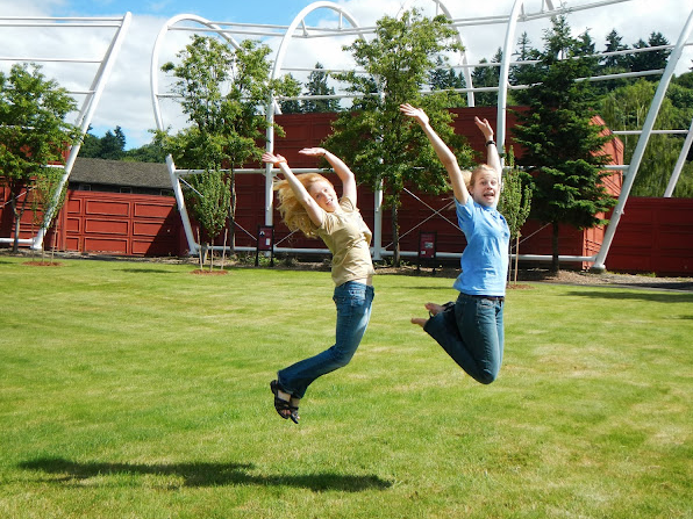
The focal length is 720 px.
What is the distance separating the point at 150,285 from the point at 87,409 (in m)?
12.8

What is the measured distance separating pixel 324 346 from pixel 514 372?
9.78 feet

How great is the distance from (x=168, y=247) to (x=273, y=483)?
121 feet

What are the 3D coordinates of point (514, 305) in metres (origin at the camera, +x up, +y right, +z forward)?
(-1.05, 3.78, 16.11)

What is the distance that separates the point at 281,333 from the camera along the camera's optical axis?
1184cm

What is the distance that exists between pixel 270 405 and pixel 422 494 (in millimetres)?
2664

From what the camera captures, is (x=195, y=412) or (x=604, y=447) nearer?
(x=604, y=447)

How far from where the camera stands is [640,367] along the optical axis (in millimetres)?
9038

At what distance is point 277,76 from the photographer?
31293 mm

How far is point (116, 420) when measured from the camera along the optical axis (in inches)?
255

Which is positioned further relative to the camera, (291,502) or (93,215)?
(93,215)

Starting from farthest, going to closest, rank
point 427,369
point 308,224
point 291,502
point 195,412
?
1. point 427,369
2. point 195,412
3. point 308,224
4. point 291,502

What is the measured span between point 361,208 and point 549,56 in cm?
1002

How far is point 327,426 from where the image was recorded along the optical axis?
238 inches

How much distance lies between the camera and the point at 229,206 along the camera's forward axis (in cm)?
2828

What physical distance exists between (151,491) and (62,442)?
5.39ft

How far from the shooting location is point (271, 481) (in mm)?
4712

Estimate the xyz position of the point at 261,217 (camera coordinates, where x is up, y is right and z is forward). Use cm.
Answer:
(195, -398, 3347)

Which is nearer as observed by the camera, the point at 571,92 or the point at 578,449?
the point at 578,449

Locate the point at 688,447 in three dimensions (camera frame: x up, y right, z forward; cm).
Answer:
(-147, 267, 557)

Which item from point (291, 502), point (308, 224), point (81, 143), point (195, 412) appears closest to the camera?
point (291, 502)

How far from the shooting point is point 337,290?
4.98 m

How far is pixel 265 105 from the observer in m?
28.7
